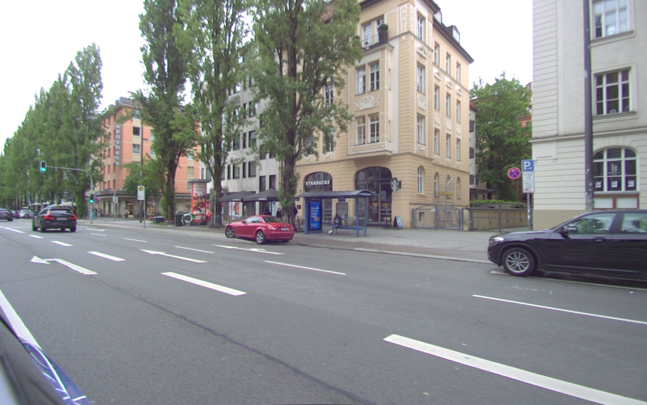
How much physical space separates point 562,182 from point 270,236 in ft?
53.2

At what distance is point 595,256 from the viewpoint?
24.0 feet

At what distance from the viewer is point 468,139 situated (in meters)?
37.4

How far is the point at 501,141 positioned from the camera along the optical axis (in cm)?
5075

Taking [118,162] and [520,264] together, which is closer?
[520,264]

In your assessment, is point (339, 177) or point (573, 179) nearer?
point (573, 179)

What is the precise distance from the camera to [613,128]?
1710cm

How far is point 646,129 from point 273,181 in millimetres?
30385

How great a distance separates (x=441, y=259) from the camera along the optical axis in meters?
11.2

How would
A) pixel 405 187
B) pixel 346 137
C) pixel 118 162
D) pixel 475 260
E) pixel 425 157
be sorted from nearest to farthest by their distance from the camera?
pixel 475 260 → pixel 405 187 → pixel 425 157 → pixel 346 137 → pixel 118 162

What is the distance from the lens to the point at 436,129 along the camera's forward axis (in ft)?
102

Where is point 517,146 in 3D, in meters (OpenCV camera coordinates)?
(30.32, -8.13, 51.16)

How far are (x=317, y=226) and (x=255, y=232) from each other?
6.52 m

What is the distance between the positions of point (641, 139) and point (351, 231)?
15.8 meters

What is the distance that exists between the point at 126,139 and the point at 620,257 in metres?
64.0

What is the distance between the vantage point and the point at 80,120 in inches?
2185

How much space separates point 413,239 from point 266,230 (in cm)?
786

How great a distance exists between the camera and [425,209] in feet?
79.0

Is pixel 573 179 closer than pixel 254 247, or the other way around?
pixel 254 247

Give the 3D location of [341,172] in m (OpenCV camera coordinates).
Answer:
(1.94, -2.43, 28.95)

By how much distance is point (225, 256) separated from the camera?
11130mm

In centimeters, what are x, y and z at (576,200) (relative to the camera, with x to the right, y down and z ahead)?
(1394, -2, 1818)

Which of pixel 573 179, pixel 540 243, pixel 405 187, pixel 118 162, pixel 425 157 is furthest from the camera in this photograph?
pixel 118 162
